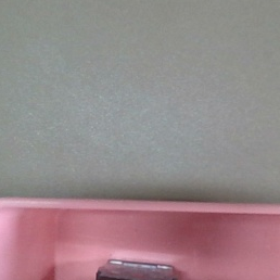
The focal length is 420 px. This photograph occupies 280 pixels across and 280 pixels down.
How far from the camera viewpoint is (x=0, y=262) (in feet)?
0.51

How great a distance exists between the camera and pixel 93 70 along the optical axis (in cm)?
21.7

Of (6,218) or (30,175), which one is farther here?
(30,175)

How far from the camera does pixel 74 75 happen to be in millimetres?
217

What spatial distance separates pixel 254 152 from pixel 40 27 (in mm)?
126

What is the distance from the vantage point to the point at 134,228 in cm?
21.0

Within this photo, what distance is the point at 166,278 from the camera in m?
0.19

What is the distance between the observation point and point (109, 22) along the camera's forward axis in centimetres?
21.8

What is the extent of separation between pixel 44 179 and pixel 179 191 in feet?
0.23

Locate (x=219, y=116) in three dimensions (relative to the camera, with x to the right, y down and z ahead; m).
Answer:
(0.040, -0.012, 0.213)

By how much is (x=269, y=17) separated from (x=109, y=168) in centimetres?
11.1

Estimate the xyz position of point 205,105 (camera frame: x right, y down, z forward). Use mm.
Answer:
(33, -17, 213)

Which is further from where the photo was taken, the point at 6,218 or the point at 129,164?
the point at 129,164

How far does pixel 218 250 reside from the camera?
0.21 meters

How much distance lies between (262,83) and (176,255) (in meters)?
0.10

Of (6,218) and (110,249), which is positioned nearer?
(6,218)

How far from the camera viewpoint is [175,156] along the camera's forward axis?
0.21 m

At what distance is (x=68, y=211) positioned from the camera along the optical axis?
8.38 inches

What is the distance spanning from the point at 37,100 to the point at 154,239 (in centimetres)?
9.2

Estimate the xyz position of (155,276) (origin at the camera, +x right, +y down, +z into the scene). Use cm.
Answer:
(0.7, 6.3, 19.0)
